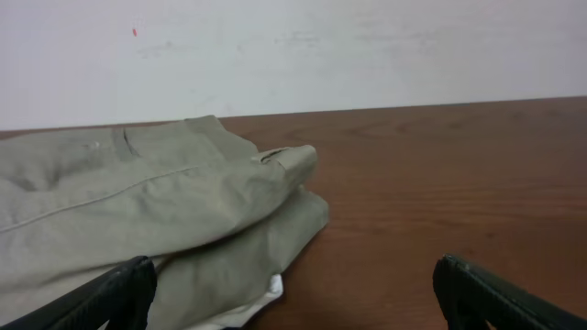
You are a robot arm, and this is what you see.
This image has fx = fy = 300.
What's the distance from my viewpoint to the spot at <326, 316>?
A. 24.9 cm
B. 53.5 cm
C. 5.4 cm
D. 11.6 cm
A

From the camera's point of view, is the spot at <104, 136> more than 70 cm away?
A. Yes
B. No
B

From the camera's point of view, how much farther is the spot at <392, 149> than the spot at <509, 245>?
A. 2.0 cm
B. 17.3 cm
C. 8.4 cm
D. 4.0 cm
B

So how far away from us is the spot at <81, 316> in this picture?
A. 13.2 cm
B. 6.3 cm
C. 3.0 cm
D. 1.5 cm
B

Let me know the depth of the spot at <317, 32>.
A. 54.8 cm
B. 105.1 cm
A

